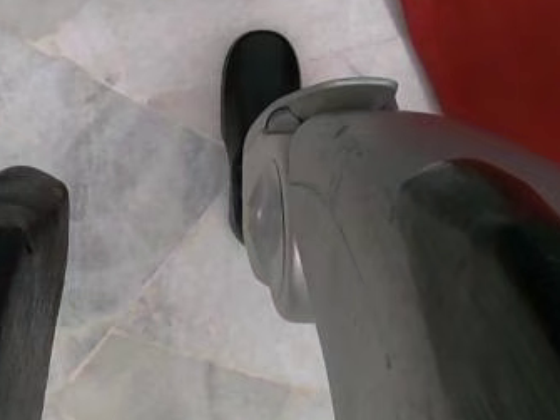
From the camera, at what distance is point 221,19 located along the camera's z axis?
58.5cm

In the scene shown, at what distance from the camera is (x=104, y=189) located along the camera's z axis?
2.010 ft

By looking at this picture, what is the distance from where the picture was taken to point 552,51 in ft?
1.547

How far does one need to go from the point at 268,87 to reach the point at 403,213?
473 mm

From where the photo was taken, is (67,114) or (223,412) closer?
(67,114)

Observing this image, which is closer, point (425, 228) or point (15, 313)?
point (15, 313)

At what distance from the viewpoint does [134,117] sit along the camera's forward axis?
0.599m

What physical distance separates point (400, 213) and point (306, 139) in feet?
0.536

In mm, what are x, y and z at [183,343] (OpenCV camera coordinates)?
(-94, 127, 653)

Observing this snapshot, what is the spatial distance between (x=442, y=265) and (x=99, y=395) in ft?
2.066

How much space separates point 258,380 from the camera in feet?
2.169

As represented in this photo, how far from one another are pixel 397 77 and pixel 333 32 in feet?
0.226

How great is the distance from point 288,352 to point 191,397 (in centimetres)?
10.5

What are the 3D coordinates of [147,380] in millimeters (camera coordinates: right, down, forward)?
(-129, 164, 661)

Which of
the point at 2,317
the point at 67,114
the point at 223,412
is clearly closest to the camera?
the point at 2,317

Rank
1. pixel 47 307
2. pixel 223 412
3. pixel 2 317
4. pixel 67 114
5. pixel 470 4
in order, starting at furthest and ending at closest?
pixel 223 412, pixel 67 114, pixel 470 4, pixel 47 307, pixel 2 317

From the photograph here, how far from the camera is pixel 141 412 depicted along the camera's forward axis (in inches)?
26.33

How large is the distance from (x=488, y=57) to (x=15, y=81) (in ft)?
1.304

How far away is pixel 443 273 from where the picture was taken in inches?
3.53

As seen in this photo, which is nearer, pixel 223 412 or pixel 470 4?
pixel 470 4

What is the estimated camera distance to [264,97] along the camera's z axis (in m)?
0.564

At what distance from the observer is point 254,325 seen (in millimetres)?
648

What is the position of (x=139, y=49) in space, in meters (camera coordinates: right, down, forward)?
(-0.125, -0.143, 0.585)
